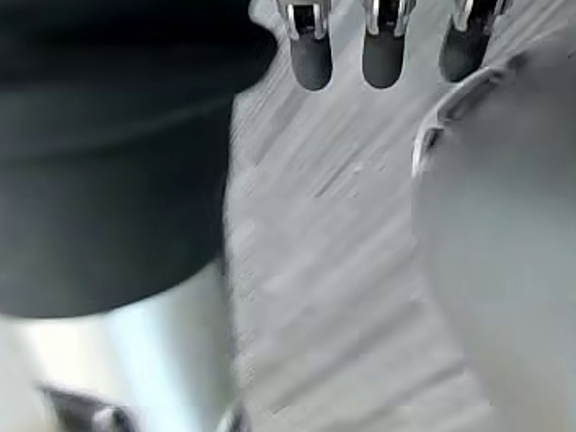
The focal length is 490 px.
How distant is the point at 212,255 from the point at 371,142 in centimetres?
61.3

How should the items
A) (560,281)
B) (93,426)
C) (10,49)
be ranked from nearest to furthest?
(10,49) < (93,426) < (560,281)

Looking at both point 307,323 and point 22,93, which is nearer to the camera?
point 22,93

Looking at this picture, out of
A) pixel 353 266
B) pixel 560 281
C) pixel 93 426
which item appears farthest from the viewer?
pixel 353 266

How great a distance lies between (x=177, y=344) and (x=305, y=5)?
102 mm

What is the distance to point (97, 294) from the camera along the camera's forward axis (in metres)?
0.075

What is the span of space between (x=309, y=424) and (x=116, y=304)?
1.036m

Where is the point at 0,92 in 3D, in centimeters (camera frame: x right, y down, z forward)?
(-2.9, -1.3, 5.4)

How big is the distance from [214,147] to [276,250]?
0.810 metres

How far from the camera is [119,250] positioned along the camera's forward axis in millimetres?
72

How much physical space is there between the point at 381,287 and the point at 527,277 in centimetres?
65.8

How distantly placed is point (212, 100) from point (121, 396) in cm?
5.1

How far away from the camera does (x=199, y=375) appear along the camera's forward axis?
90 mm

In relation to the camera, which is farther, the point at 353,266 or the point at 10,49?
the point at 353,266

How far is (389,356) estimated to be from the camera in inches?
32.35

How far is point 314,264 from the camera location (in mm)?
841

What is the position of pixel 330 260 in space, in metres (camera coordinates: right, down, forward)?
(0.071, 0.072, 0.813)

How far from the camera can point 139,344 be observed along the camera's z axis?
81mm

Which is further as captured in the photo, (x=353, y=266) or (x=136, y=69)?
(x=353, y=266)

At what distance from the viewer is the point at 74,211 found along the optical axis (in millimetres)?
66

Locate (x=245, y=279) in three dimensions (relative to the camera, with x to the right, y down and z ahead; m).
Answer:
(-0.078, 0.121, 0.964)

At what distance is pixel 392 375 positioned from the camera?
837 millimetres

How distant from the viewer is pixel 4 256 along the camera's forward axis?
0.070 meters
